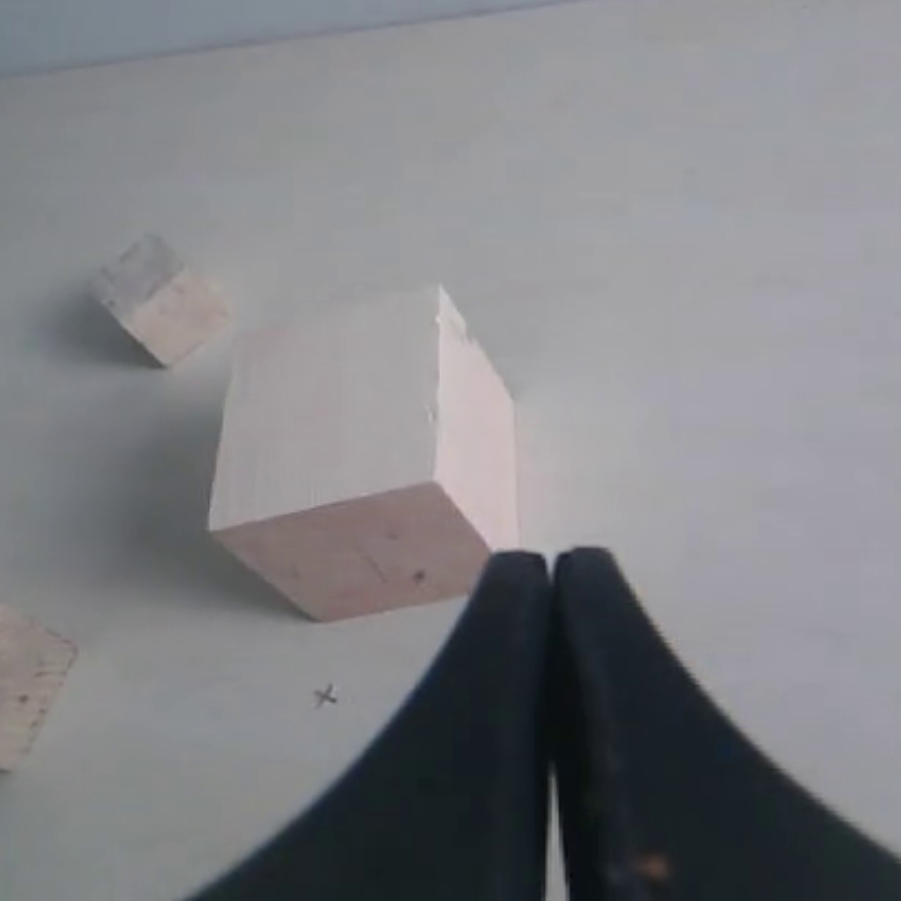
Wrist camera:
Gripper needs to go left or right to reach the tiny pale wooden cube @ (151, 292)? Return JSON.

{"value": "left"}

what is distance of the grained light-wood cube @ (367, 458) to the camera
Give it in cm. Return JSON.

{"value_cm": 34.1}

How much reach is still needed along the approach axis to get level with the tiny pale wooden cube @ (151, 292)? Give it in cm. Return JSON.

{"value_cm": 37.0}

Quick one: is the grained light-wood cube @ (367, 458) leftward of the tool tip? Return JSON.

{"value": true}

